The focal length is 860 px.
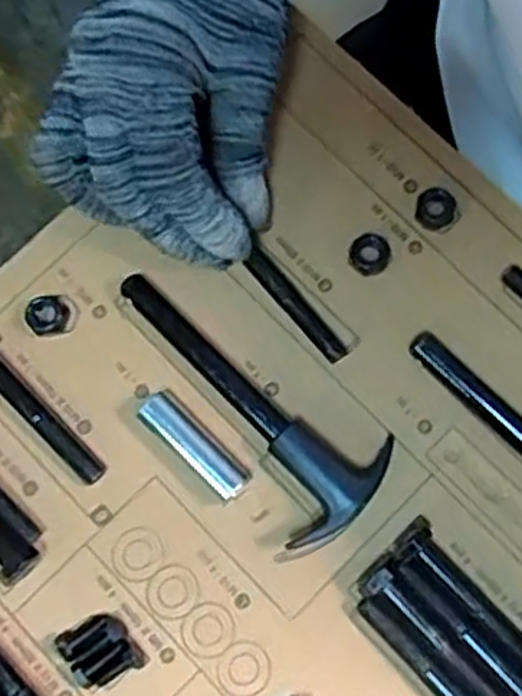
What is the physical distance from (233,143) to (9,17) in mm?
134

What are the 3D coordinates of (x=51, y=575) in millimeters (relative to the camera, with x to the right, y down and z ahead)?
(-82, 89, 344)

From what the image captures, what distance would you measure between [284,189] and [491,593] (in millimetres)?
184

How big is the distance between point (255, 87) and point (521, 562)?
8.35 inches

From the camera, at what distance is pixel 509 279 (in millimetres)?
349

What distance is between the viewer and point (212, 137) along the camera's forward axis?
1.085 ft

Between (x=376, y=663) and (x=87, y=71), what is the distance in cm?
24.8

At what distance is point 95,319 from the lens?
360 mm

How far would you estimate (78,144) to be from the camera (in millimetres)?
330

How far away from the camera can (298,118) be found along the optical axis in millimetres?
364

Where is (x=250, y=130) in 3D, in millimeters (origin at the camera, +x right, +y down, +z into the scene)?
(-4, -85, 332)

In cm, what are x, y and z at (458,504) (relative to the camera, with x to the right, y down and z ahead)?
(7.9, 6.2, 34.0)

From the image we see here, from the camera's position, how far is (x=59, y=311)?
358 millimetres

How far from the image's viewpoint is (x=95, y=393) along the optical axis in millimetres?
355

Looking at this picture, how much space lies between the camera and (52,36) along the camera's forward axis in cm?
38.3

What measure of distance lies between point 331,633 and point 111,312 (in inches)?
6.16

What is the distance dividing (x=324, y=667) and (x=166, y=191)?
190mm

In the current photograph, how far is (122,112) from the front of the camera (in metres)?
0.306
